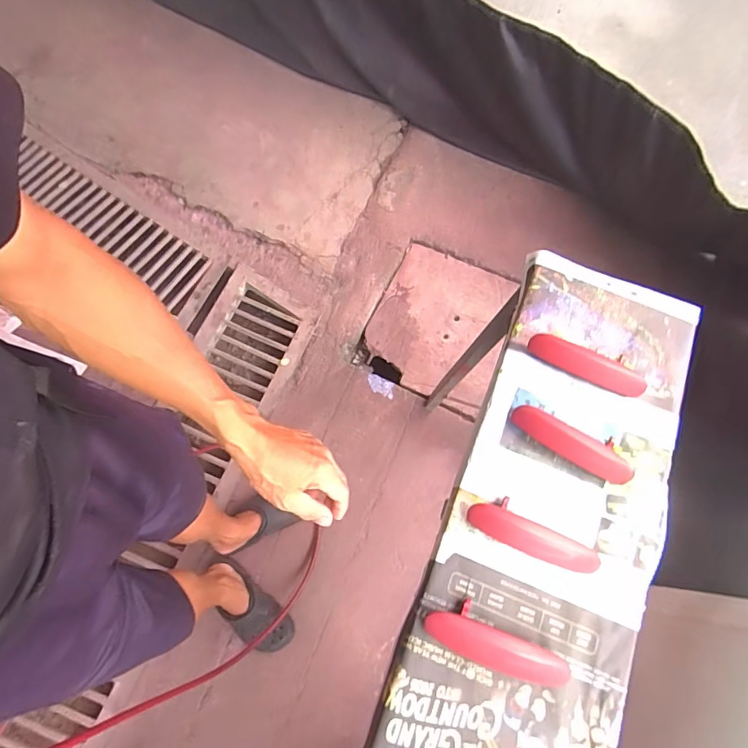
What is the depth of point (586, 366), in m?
0.627
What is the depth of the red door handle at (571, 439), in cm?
59.7
